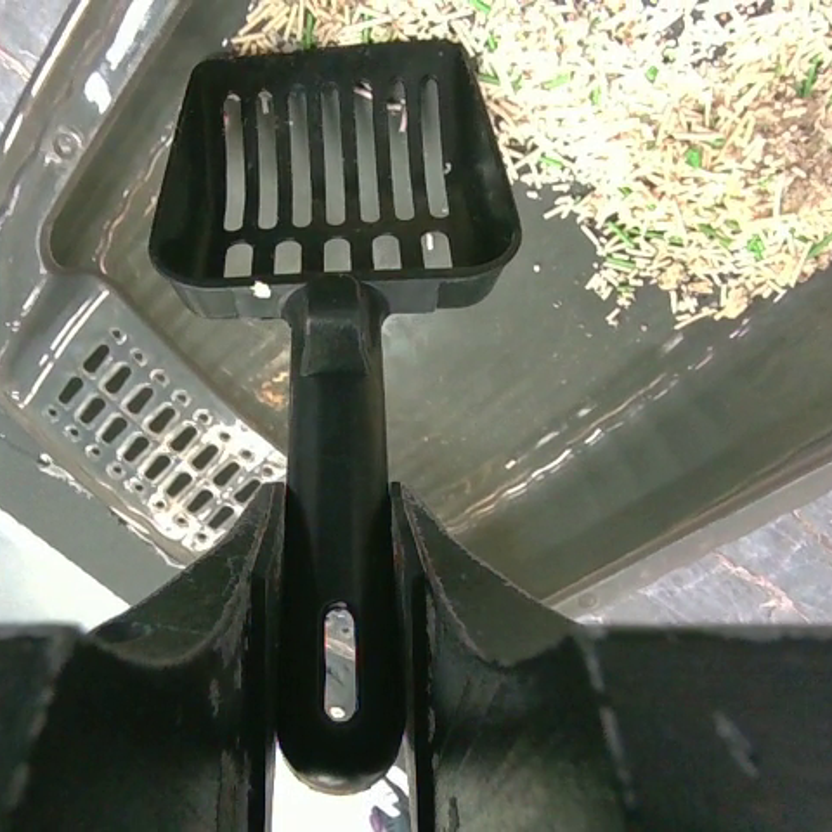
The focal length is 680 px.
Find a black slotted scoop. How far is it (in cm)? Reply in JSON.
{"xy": [335, 200], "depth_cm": 20.1}
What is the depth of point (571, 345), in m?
0.281
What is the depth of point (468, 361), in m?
0.289
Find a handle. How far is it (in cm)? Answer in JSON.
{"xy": [338, 553], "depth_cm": 12.8}
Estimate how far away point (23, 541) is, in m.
0.362
